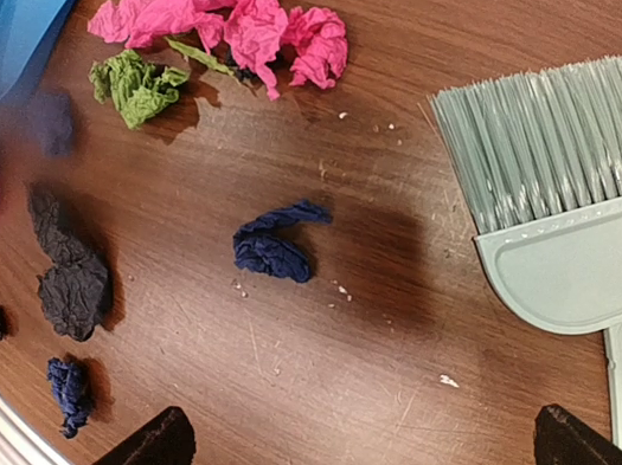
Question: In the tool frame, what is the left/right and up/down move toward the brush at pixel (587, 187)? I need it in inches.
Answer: 3.8 inches to the right, then 1.6 inches up

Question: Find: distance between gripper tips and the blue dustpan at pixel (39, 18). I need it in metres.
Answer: about 0.336 metres

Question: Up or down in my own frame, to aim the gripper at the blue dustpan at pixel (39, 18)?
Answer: up

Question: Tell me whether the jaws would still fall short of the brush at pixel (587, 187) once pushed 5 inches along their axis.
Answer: no

